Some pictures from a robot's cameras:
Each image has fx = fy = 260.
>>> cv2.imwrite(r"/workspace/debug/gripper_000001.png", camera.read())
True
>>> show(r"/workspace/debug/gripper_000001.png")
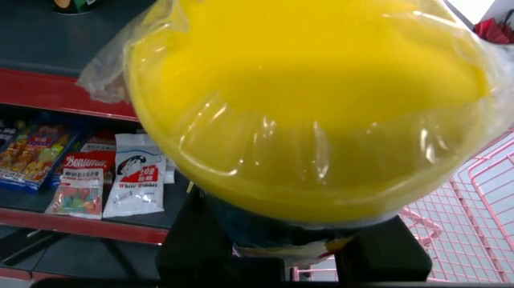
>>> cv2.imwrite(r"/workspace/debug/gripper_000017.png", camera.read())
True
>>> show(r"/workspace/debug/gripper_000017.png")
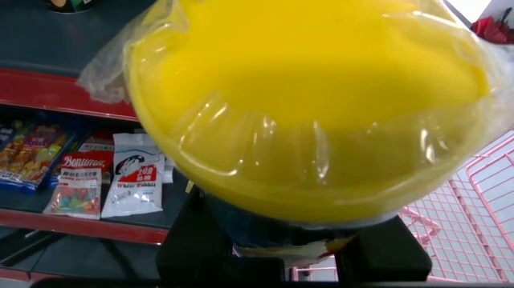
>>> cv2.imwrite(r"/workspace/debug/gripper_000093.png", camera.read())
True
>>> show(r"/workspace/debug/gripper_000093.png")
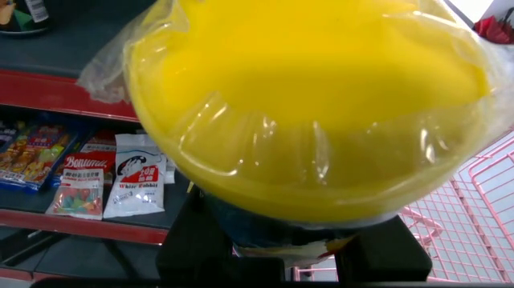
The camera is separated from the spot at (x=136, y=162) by 66.0 cm.
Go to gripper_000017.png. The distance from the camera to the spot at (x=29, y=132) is 70.6 cm.
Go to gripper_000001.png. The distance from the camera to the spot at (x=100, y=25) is 37.3 cm.
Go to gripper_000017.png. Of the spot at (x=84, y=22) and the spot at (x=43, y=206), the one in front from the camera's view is the spot at (x=84, y=22).
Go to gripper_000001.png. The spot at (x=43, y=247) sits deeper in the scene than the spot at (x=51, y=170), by 27.3 cm.
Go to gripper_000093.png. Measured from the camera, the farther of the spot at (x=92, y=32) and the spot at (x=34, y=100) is the spot at (x=92, y=32).
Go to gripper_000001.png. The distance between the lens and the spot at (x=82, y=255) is 91.8 cm.
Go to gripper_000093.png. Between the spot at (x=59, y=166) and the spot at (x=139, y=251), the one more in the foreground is the spot at (x=59, y=166).
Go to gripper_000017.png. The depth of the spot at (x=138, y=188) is 63.1 cm.
